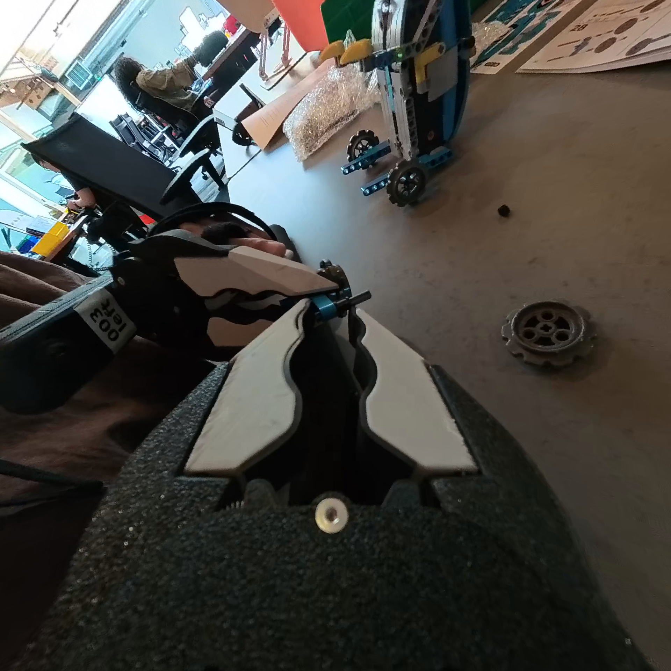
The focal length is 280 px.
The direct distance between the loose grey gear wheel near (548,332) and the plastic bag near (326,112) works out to 46.6 cm.
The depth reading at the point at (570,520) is 11.8 cm.
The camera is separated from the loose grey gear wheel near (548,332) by 14.6 cm.
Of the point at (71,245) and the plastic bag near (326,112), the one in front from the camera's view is the plastic bag near (326,112).
